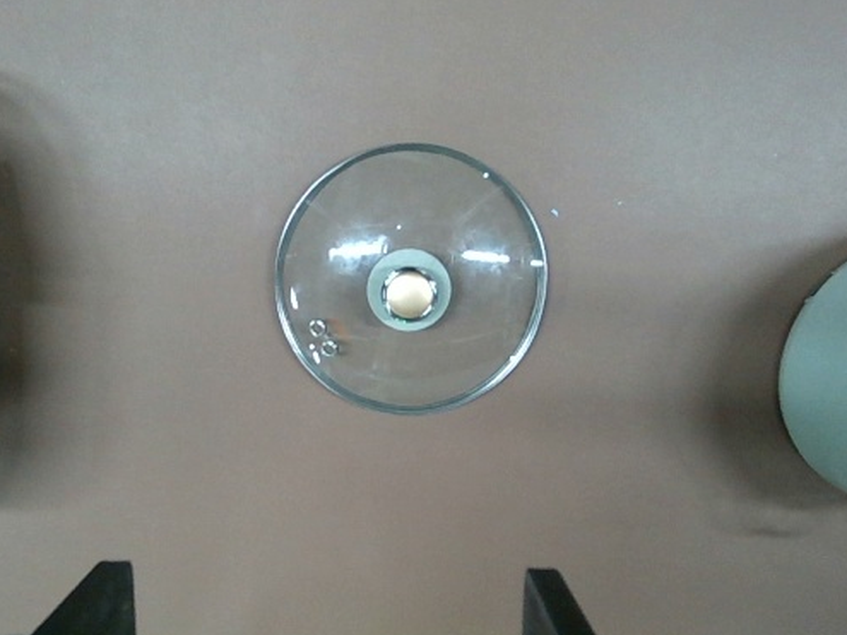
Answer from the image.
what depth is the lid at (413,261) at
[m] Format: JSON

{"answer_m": 0.558}

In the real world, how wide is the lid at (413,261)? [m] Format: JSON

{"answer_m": 0.241}

